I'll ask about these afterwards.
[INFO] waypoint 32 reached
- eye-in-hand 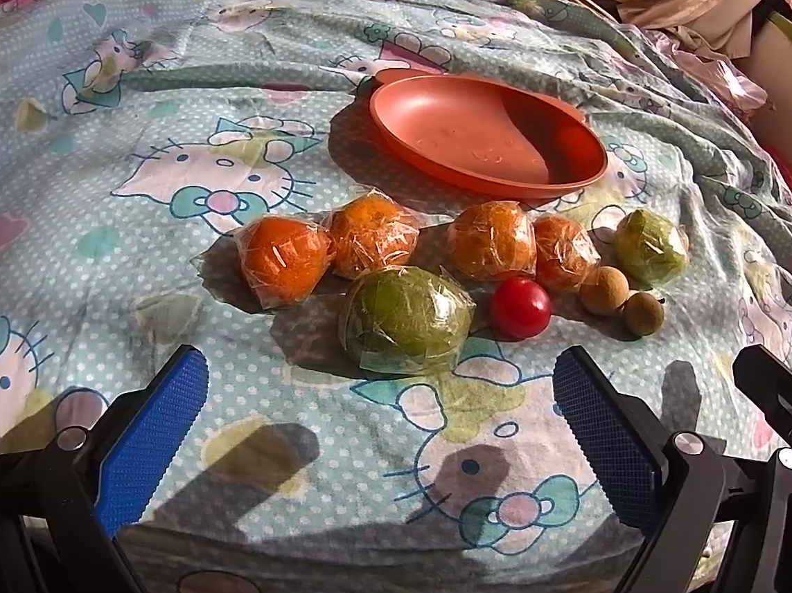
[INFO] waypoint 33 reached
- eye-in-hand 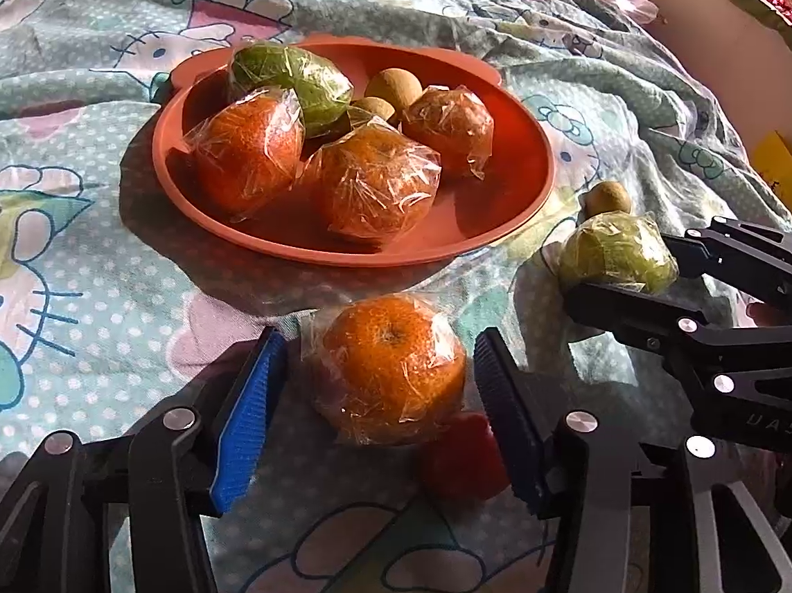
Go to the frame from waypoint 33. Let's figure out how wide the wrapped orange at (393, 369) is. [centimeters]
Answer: 3.9
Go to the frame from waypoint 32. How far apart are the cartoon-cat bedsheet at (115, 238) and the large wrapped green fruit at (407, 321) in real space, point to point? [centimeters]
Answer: 14.7
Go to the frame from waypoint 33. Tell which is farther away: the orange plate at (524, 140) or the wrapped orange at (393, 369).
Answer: orange plate
